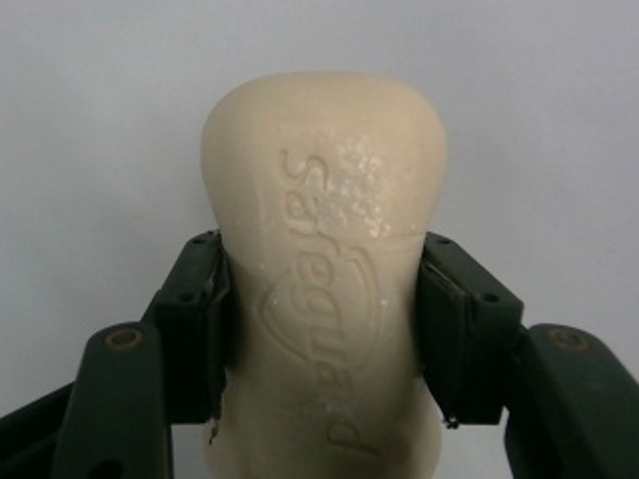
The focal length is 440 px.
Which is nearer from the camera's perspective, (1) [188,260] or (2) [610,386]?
(2) [610,386]

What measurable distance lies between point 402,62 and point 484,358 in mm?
121

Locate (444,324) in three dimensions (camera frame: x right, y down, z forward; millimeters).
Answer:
(22, 15, 81)

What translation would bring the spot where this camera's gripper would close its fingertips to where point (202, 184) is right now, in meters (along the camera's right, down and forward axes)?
(-0.041, -0.026, 0.042)

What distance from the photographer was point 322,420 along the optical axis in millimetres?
81

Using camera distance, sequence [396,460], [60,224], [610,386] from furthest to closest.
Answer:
1. [60,224]
2. [396,460]
3. [610,386]

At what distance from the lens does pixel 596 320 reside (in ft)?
0.556

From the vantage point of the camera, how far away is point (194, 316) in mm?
70

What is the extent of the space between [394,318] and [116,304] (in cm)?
11.1

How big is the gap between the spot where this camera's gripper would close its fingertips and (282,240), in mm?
35

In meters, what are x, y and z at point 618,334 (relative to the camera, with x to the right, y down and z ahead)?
(0.110, 0.035, 0.170)

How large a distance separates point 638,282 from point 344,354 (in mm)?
144

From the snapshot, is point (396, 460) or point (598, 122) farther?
point (598, 122)

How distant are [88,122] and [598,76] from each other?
187 millimetres

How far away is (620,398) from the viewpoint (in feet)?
0.194

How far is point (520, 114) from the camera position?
0.166 m

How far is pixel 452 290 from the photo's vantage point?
0.080 metres

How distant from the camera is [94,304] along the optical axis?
0.494ft

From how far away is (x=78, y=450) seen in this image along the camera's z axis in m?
0.046

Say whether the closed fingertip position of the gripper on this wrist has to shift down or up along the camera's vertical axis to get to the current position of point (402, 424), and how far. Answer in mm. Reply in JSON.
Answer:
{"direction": "down", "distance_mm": 29}

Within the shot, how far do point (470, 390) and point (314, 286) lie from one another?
0.104 ft

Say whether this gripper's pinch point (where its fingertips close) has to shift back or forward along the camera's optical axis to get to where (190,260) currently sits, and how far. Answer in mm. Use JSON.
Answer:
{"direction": "back", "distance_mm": 27}

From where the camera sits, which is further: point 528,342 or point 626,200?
point 626,200

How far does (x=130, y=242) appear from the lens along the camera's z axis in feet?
0.498

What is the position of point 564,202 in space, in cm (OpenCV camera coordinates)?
(8.9, -1.4, 16.8)

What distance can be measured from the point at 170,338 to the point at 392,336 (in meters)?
0.041

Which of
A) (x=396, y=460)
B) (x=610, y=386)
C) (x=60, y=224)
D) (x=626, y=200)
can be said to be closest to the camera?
(x=610, y=386)
